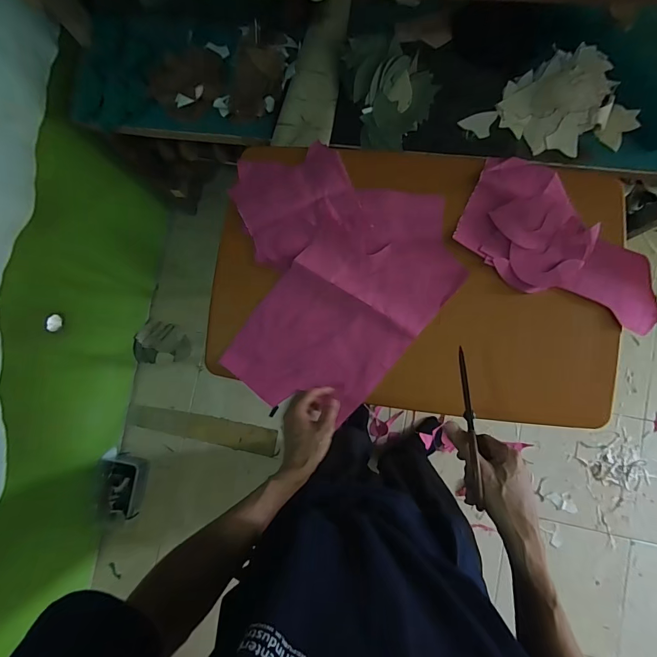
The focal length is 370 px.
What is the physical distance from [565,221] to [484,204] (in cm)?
14.7

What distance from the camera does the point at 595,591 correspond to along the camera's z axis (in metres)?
1.291

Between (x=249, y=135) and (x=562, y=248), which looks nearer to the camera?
(x=562, y=248)

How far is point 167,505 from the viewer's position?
1.468 meters

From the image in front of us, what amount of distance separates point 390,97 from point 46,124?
83.5 centimetres

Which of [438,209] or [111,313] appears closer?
[438,209]

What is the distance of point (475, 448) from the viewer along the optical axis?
44.1cm

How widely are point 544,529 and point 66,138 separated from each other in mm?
1922

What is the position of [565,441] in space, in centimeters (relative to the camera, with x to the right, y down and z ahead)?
(84.3, 40.1, 134.2)

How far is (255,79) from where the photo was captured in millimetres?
848

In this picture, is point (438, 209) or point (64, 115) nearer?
point (438, 209)

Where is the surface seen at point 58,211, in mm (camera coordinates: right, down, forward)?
(-740, -320, 1018)

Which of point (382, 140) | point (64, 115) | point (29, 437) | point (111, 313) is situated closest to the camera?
point (382, 140)

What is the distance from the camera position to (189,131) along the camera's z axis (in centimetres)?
90.5

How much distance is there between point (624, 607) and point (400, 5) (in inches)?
76.40

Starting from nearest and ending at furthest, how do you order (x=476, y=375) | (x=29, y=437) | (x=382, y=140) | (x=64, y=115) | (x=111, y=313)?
(x=476, y=375) < (x=382, y=140) < (x=64, y=115) < (x=29, y=437) < (x=111, y=313)

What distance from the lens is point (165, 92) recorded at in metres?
0.860

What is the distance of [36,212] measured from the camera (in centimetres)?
94.8

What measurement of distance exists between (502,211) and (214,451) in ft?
4.545

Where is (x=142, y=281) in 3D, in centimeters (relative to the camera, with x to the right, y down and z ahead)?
(-71.6, -18.2, 143.5)

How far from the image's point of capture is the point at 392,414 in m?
1.392

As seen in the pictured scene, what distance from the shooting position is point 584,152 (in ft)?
2.757

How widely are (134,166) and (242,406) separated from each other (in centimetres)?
99.1
